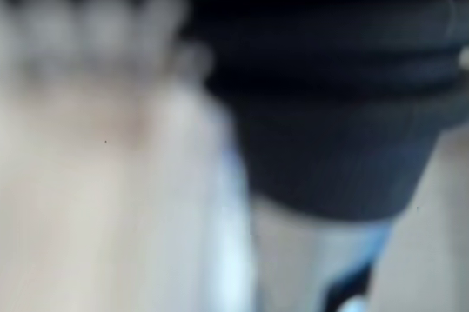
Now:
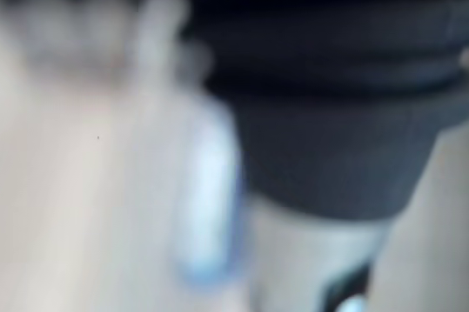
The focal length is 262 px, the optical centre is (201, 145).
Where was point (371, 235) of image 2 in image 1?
on the gripper
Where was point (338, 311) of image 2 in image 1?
on the gripper
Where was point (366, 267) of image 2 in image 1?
on the gripper
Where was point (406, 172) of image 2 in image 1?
on the gripper
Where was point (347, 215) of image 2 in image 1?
on the gripper
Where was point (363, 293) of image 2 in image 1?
on the gripper
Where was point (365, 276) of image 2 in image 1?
on the gripper
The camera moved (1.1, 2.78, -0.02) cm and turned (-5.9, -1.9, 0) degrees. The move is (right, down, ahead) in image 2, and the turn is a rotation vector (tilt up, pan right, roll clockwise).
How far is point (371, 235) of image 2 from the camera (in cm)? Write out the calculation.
Same point in image 1: it moves with the camera, so can't triangulate
Estimated depth ~ 7.8 cm
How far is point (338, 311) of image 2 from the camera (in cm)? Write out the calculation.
Same point in image 1: it moves with the camera, so can't triangulate
Estimated depth ~ 9.7 cm
